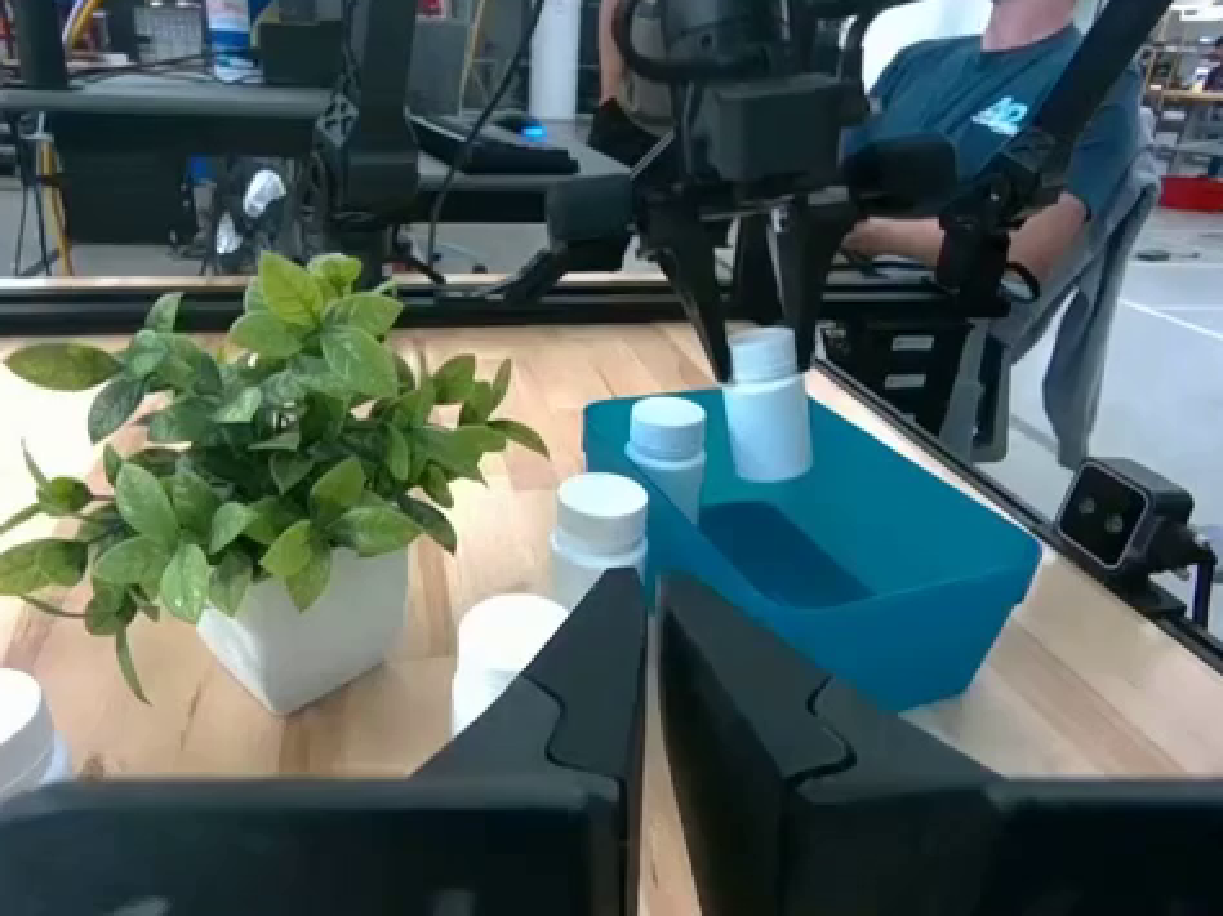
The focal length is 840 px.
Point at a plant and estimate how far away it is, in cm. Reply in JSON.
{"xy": [300, 442], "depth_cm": 25.2}
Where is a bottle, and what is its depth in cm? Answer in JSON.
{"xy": [765, 398], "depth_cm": 37.4}
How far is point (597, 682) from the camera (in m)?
0.073
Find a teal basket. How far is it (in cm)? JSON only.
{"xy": [857, 553], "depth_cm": 42.4}
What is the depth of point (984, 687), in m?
0.366
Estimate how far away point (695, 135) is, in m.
0.340
